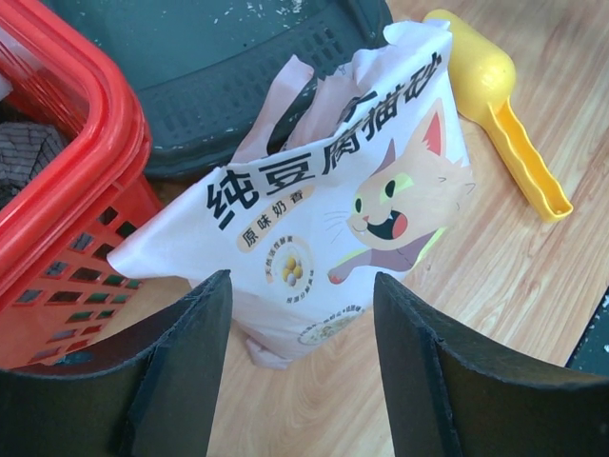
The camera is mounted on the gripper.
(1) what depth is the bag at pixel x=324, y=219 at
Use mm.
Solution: 245 millimetres.
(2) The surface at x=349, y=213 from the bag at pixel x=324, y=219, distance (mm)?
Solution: 19 millimetres.
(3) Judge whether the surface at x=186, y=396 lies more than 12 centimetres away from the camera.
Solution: No.
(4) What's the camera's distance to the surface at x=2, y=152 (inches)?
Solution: 9.6 inches.
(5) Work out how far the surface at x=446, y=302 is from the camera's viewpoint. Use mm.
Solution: 359 millimetres.
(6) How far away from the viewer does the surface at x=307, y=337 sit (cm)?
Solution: 28.0 centimetres.
